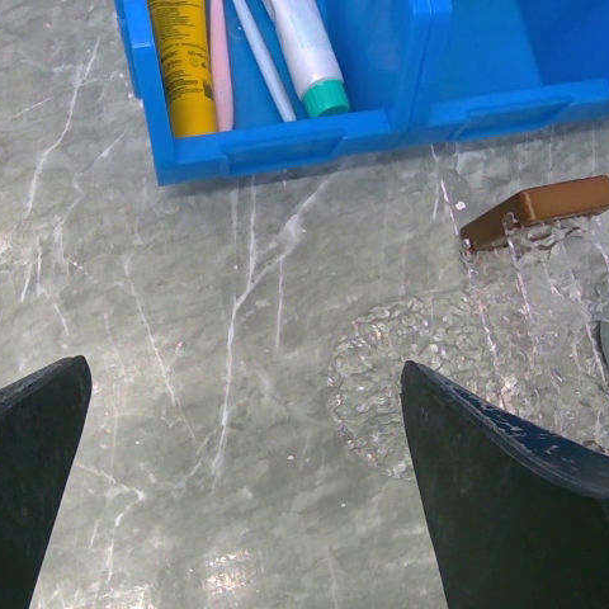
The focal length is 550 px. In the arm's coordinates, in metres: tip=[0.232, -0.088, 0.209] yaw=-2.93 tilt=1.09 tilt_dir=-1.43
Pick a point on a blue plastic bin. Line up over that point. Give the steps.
Blue plastic bin: at (287, 142)
Spot straight below the gripper: (211, 398)
Offset right in the picture ≈ 0.037 m
Offset up in the picture ≈ 0.145 m
Picture right, in the arm's axes = (cos(yaw), sin(yaw)) = (cos(-2.93), sin(-2.93)) = (-0.978, -0.210)
Picture up, in the arm's axes = (-sin(yaw), cos(yaw)) = (0.210, -0.978)
Move = offset right · picture right + offset up · picture up = 0.037 · (-0.978, -0.210) + 0.145 · (0.210, -0.978) = (-0.006, -0.150) m
Target = tip + move = (0.232, -0.088) + (-0.006, -0.150) = (0.226, -0.238) m
Distance to move = √((-0.006)² + (-0.150)²) = 0.150 m
Lined up already (within 0.02 m)? 0.150 ≥ 0.02, so no
